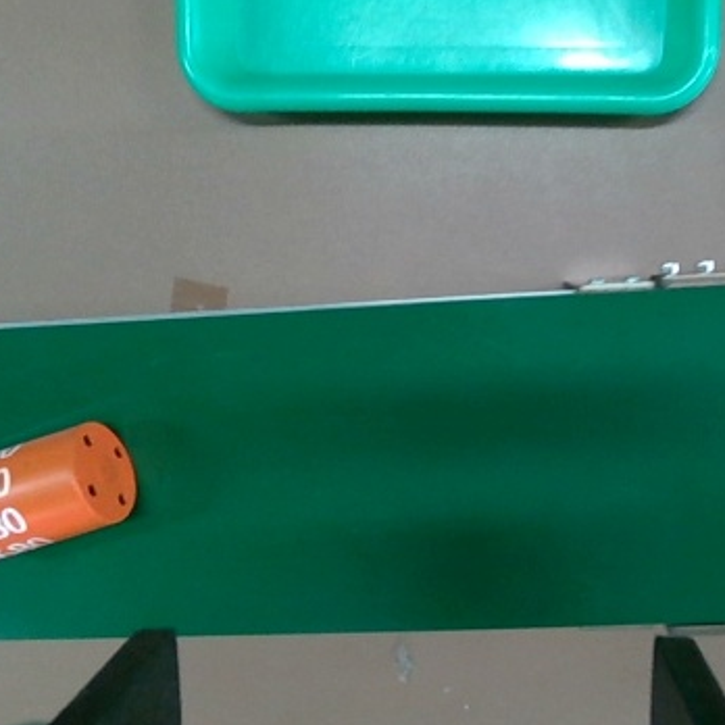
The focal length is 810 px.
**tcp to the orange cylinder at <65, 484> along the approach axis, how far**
0.169 m

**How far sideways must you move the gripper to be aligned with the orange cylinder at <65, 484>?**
Left 0.157 m

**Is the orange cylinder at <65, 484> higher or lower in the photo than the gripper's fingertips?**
Higher

